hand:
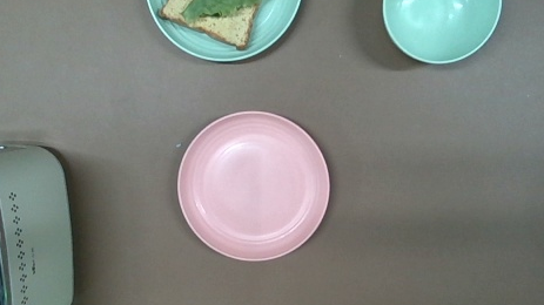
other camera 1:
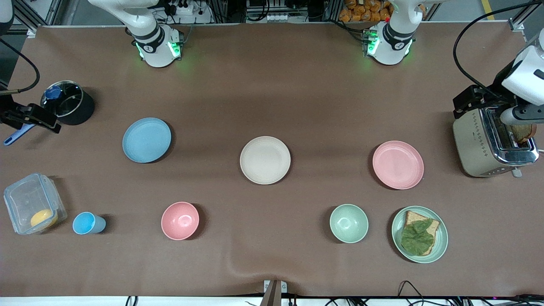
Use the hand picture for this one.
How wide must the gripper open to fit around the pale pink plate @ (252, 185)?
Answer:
20 centimeters
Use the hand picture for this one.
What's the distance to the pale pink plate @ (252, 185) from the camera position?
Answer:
62 centimeters
